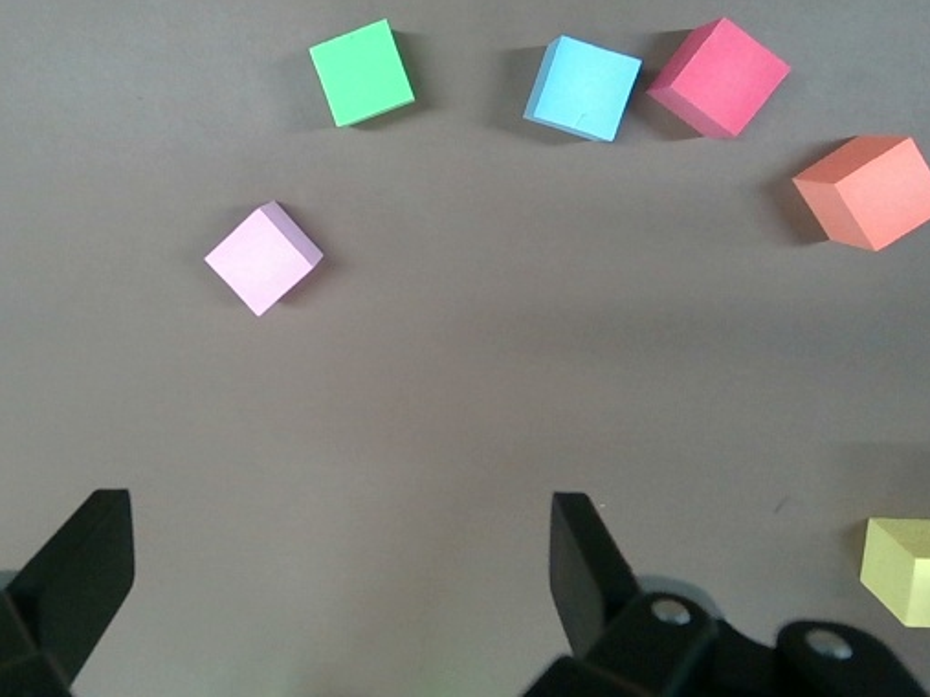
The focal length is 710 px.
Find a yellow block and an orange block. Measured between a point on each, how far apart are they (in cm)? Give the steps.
Yellow block: pixel (916, 558), depth: about 56.1 cm
Orange block: pixel (870, 191), depth: about 50.9 cm
Offset in the image plane: about 29.6 cm
Depth offset = 56.1 - 50.9 = 5.2 cm
Total distance = sqrt(offset in the image plane^2 + depth offset^2) = sqrt(29.6^2 + 5.2^2) = 30.1 cm
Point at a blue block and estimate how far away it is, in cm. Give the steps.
Location: (586, 81)
Edge pixels: (539, 74), (626, 103)
Apparent size = sqrt((626 - 539)^2 + (103 - 74)^2) = 92 px
Real size: about 6.5 cm
Depth = focal length * real size / apparent size = 710 * 6.5 / 92 = 50.2 cm
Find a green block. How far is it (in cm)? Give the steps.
Location: (362, 68)
Edge pixels: (348, 34), (377, 115)
Apparent size = sqrt((377 - 348)^2 + (115 - 34)^2) = 86 px
Real size: about 6.1 cm
Depth = focal length * real size / apparent size = 710 * 6.1 / 86 = 50.4 cm
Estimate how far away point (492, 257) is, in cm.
59.4
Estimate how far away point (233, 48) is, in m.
0.574
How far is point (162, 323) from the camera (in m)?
0.619
